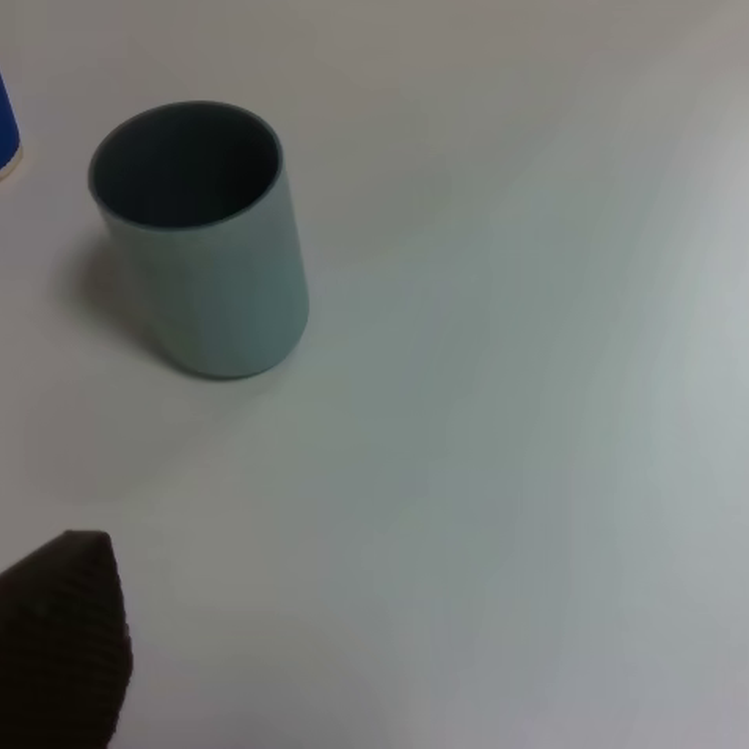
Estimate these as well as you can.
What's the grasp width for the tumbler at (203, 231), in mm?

Probably around 63 mm.

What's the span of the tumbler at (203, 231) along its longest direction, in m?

Estimated 0.108 m.

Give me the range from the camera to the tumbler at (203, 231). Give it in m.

It's about 0.309 m away.

